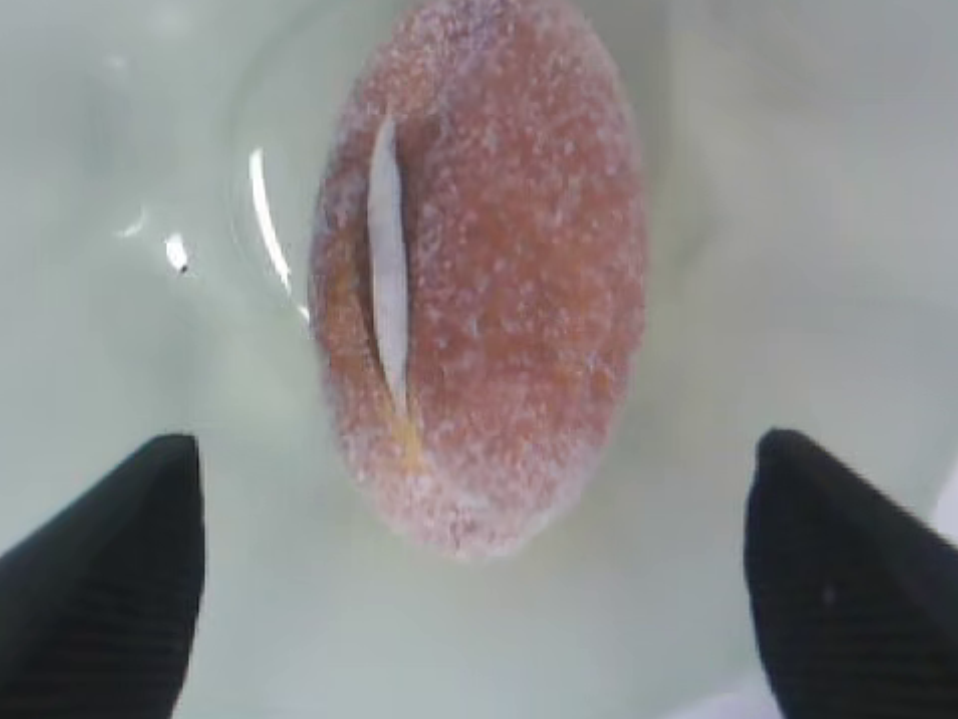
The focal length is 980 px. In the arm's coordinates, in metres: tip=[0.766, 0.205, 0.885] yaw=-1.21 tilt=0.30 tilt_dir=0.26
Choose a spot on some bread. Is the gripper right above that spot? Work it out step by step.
Bread: at (481, 268)
Where the gripper would land: (463, 412)
Error right in the image ≈ 0.003 m
Error up in the image ≈ 0.025 m
Image right, in the arm's axes = (cos(yaw), sin(yaw)) = (cos(-1.21), sin(-1.21)) = (0.353, -0.936)
Image up, in the arm's axes = (-sin(yaw), cos(yaw)) = (0.936, 0.353)
Move = error right × image right + error up × image up = 0.003 × (0.353, -0.936) + 0.025 × (0.936, 0.353) = (0.024, 0.006) m
Goal = tip + move = (0.766, 0.205) + (0.024, 0.006) = (0.790, 0.211) m
Length of the move = √(0.024² + 0.006²) = 0.025 m
Lined up (within 0.02 m)? 0.025 ≥ 0.02, so no
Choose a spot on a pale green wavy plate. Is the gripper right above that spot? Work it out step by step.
Pale green wavy plate: at (15, 195)
Where the gripper would land: (463, 412)
Error right in the image ≈ -0.086 m
Error up in the image ≈ 0.035 m
Image right, in the arm's axes = (cos(yaw), sin(yaw)) = (cos(-1.21), sin(-1.21)) = (0.353, -0.936)
Image up, in the arm's axes = (-sin(yaw), cos(yaw)) = (0.936, 0.353)
Move = error right × image right + error up × image up = -0.086 × (0.353, -0.936) + 0.035 × (0.936, 0.353) = (0.002, 0.093) m
Goal = tip + move = (0.766, 0.205) + (0.002, 0.093) = (0.768, 0.298) m
Length of the move = √(0.002² + 0.093²) = 0.093 m
Lined up (within 0.02 m)? 0.093 ≥ 0.02, so no
